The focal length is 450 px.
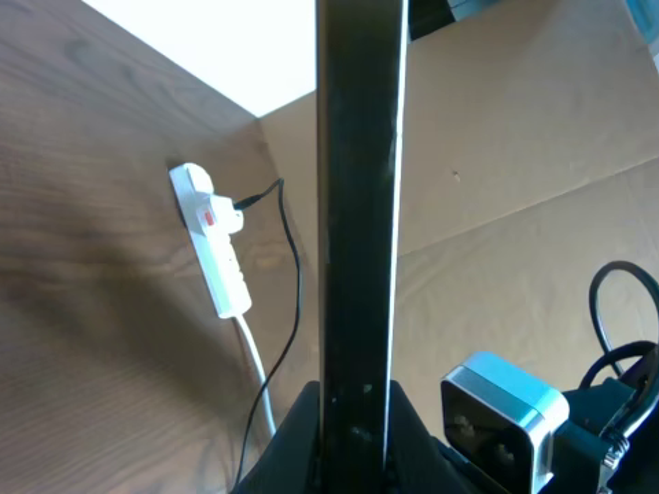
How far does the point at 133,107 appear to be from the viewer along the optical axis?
564mm

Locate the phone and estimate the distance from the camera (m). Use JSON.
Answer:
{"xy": [361, 206], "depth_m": 0.062}

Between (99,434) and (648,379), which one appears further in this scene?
(99,434)

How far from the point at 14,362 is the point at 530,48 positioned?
95.2cm

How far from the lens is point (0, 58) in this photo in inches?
15.50

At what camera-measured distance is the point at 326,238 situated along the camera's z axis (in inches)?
2.53

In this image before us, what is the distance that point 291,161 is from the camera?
997 millimetres

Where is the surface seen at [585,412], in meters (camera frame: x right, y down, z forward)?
(0.105, 0.068, 0.177)

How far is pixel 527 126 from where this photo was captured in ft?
2.850

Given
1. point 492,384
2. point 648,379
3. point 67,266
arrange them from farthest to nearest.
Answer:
point 67,266 > point 648,379 > point 492,384

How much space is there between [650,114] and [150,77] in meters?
0.876

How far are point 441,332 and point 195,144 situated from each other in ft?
1.957

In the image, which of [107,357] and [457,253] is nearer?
[107,357]

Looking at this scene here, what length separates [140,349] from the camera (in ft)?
1.395

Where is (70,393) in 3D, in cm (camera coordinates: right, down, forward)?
(-19.3, 10.9, 34.1)

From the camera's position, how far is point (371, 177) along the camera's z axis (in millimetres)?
61

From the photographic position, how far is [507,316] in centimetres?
88.1

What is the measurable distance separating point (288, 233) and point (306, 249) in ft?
0.255
